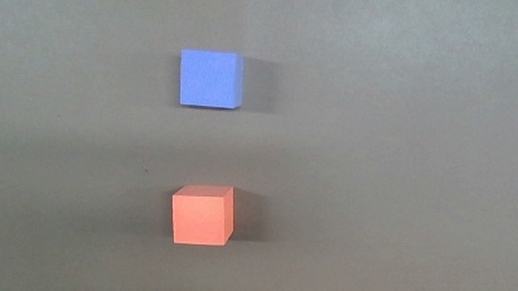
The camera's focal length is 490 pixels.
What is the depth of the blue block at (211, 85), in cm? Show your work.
Actual size ~ 5.8 cm
Opposite edges: (210, 106), (213, 52)
Size in the image = sqrt((213 - 210)**2 + (106 - 52)**2) = 54 px
Depth = focal length * actual size / size in the image = 490 * 5.8 / 54 = 52.6 cm
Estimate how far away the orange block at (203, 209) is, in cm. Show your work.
Actual size ~ 7.2 cm
Opposite edges: (203, 185), (203, 243)
Size in the image = 243 - 185 = 58 px
Depth = focal length * actual size / size in the image = 490 * 7.2 / 58 = 60.8 cm
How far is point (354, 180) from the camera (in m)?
0.631
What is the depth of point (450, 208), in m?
0.639
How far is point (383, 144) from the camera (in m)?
0.618
